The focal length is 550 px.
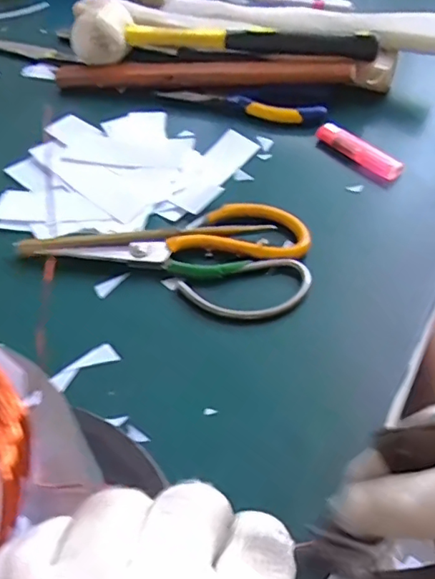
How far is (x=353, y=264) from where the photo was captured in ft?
1.280

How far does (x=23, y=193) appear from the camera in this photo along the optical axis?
444 mm

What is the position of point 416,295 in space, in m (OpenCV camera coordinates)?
(0.136, 0.004, 0.369)

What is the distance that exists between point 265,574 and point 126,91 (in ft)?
1.541

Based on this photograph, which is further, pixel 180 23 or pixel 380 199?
pixel 180 23

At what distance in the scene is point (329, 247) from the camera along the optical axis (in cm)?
39.8

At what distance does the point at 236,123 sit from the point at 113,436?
30.2cm

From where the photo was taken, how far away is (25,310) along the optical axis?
0.372 m

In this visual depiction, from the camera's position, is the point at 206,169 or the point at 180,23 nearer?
the point at 206,169

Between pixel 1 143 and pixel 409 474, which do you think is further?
pixel 1 143

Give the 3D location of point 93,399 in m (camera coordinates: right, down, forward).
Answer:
(-0.074, 0.066, 0.330)

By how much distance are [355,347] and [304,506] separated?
0.105 meters

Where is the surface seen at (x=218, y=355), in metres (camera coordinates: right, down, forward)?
(0.001, 0.041, 0.343)

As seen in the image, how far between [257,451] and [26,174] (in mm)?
297

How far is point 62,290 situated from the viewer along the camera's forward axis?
1.249ft

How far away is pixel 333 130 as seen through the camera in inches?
18.43

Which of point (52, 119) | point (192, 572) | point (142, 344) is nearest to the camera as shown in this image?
point (192, 572)

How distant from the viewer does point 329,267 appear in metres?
0.389

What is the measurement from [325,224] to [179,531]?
0.995 ft

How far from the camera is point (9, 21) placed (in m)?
0.637

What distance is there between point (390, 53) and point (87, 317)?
0.371m

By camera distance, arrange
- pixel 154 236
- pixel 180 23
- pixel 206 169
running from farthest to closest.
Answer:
1. pixel 180 23
2. pixel 206 169
3. pixel 154 236

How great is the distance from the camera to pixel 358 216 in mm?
413
